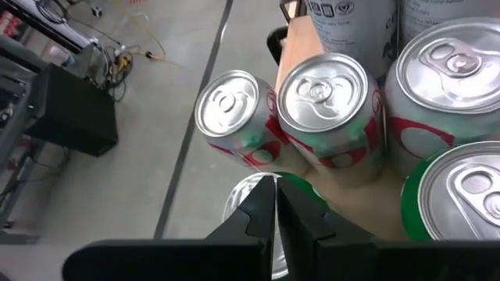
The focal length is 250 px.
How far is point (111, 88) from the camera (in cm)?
246.4
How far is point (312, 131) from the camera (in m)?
0.14
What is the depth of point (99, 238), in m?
1.80
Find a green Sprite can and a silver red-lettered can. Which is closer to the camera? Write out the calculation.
Green Sprite can: pixel (450, 194), depth ~ 9.9 cm
Silver red-lettered can: pixel (330, 104), depth ~ 14.3 cm
Compare the depths: 9.9 < 14.3
Closer: green Sprite can
